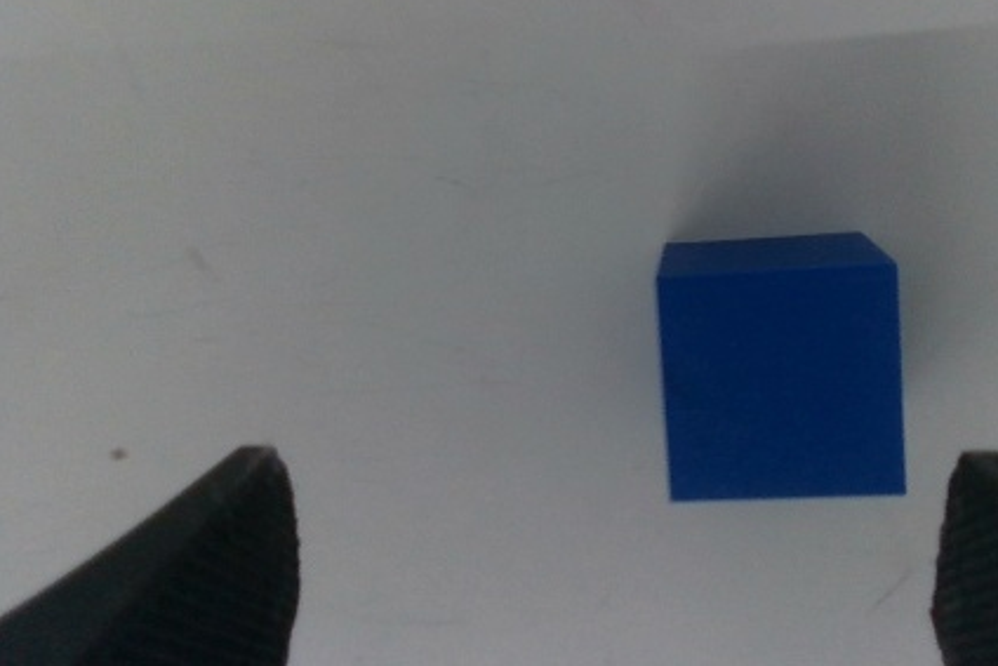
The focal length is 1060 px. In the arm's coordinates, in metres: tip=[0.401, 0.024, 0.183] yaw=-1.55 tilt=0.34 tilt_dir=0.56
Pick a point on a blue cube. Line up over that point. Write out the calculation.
Blue cube: at (777, 304)
Where the gripper would land: (681, 361)
Error right in the picture: about 0.019 m
Error up in the picture: about 0.013 m
Picture right, in the arm's axes = (cos(yaw), sin(yaw)) = (cos(-1.55), sin(-1.55)) = (0.021, -1.000)
Picture up, in the arm's axes = (-sin(yaw), cos(yaw)) = (1.000, 0.021)
Move = error right * picture right + error up * picture up = 0.019 * (0.021, -1.000) + 0.013 * (1.000, 0.021) = (0.013, -0.019) m
Goal = tip + move = (0.401, 0.024) + (0.013, -0.019) = (0.414, 0.005) m
Distance to move = sqrt(0.013^2 + (-0.019)^2) = 0.023 m
Already lined up (within 0.02 m)? 0.023 >= 0.02, so no
